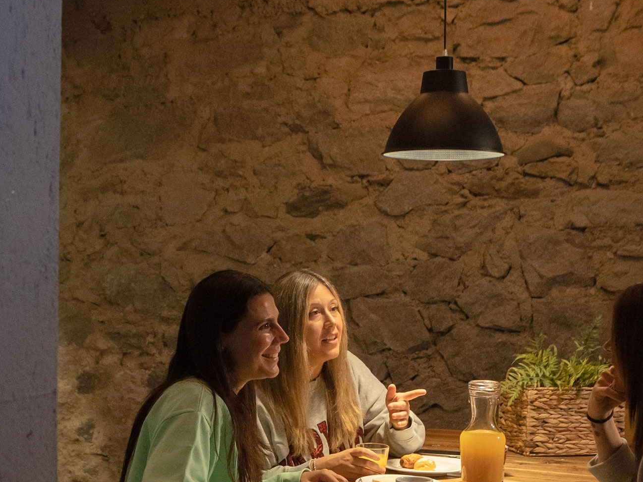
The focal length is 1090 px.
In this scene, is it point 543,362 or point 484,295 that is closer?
point 543,362

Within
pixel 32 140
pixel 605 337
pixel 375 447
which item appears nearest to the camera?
pixel 32 140

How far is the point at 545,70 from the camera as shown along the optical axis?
389 cm

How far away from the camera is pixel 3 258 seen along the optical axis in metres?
1.03

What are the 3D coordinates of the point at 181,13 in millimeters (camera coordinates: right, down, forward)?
(-553, -901, 4295)

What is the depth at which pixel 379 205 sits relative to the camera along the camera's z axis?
4055 millimetres

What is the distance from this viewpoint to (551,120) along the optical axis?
3.88 metres

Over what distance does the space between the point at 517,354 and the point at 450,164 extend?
0.71 m

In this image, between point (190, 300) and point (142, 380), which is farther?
point (142, 380)

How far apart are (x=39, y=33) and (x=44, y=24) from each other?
0.05 feet

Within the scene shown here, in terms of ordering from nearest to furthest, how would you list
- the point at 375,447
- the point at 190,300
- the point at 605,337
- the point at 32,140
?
1. the point at 32,140
2. the point at 190,300
3. the point at 375,447
4. the point at 605,337

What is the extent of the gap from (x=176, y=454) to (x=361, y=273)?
2.17 m

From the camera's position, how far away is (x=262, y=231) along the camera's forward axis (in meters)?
4.18

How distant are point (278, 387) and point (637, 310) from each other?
1.05 m

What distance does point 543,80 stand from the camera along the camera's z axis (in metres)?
3.89

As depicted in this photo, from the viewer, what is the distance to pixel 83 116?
442 cm

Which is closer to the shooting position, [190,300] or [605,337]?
[190,300]

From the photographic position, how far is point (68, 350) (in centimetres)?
442

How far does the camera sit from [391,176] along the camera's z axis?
159 inches

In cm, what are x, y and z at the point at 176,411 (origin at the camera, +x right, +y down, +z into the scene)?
(-27, 32, 203)

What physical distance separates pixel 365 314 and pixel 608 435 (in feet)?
6.12

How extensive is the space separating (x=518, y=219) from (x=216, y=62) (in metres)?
1.30

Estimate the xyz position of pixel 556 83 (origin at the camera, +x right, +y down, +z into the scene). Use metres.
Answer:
(0.79, -0.54, 3.88)
